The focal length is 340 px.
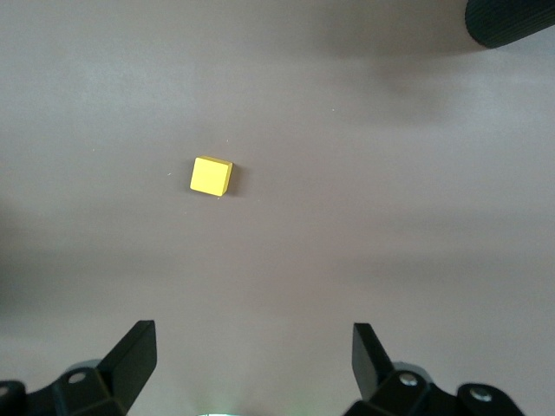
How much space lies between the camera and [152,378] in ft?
2.112

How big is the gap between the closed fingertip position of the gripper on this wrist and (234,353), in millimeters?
511

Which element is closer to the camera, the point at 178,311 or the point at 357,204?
the point at 357,204

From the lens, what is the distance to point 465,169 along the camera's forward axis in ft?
1.762

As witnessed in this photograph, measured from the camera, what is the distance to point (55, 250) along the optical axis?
59.2 cm

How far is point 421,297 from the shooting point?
587 mm

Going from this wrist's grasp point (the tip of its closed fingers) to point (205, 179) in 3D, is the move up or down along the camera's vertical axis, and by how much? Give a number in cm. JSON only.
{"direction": "up", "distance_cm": 10.4}

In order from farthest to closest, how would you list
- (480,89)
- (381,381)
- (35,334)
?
(35,334) > (480,89) > (381,381)

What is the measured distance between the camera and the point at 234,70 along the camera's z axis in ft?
1.697

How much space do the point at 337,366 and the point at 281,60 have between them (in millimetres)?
543

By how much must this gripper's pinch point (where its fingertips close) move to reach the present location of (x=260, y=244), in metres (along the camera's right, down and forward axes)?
(-0.022, 0.001, 0.413)

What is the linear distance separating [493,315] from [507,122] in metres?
0.333

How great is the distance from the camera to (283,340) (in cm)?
61.5

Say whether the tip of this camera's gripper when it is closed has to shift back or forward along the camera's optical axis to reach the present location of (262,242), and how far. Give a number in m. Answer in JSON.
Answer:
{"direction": "forward", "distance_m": 0.412}

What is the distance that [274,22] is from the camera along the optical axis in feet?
1.642

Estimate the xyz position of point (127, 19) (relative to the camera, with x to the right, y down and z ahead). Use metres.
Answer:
(-0.231, -0.290, 0.507)

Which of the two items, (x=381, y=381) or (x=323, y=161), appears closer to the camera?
(x=381, y=381)

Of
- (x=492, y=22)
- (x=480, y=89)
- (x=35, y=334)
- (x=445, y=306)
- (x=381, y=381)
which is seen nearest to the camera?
(x=381, y=381)

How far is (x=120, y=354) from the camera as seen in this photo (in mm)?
120

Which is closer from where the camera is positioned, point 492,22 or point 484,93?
point 492,22

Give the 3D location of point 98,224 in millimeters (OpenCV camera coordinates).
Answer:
(-314, 25, 579)

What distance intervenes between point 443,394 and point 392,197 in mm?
472

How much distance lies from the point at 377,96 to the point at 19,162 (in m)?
0.599

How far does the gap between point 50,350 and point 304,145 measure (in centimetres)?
61.6

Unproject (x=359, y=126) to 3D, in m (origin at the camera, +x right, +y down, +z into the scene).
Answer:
(0.126, -0.131, 0.528)

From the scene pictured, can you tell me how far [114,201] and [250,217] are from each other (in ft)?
0.763

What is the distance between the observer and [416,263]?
1.882 feet
